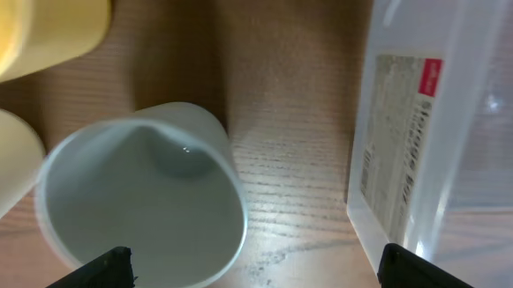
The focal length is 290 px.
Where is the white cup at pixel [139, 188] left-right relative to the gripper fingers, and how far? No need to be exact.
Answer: 62 millimetres to the left.
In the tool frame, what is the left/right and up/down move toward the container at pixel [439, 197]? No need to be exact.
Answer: 138 millimetres to the right; 45 millimetres down.
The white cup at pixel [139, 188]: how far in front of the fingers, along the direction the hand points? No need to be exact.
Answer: 65 millimetres.
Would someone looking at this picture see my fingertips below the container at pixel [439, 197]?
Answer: Yes.
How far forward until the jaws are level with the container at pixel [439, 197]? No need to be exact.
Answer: 104 millimetres.
